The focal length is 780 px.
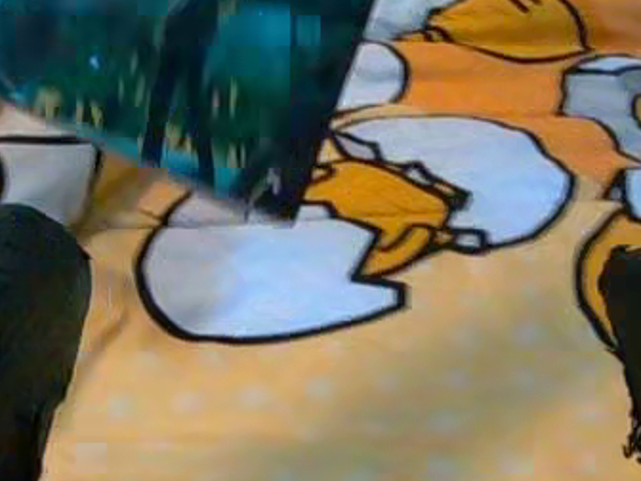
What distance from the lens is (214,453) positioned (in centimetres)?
29.2

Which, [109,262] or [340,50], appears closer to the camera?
[340,50]

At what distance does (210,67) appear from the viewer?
0.211 metres

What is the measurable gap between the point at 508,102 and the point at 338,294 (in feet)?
0.738

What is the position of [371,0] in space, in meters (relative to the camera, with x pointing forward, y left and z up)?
(0.227, -0.015, 0.071)

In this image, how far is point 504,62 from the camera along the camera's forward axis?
1.833 feet

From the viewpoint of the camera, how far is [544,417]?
30.7 centimetres

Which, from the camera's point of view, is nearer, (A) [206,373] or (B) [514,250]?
(A) [206,373]

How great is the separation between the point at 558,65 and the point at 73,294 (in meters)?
0.520

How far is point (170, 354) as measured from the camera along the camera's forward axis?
33.2 cm

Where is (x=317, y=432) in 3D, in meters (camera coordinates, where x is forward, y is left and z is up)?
(0.300, 0.002, -0.073)

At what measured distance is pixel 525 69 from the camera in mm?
551

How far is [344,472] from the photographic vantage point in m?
0.286

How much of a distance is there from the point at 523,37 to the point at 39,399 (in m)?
0.574

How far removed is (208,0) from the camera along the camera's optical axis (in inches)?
8.26

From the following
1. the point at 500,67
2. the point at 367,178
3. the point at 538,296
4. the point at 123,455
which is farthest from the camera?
the point at 500,67

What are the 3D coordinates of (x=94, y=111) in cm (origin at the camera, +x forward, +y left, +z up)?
(20.0, 6.0, 3.4)

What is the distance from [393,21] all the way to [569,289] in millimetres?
304

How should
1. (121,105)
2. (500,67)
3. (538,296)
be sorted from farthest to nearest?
(500,67), (538,296), (121,105)

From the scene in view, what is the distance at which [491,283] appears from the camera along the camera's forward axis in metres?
0.368

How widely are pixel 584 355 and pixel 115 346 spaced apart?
7.86 inches

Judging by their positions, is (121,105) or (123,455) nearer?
(121,105)

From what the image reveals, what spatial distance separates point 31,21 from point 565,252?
0.926ft
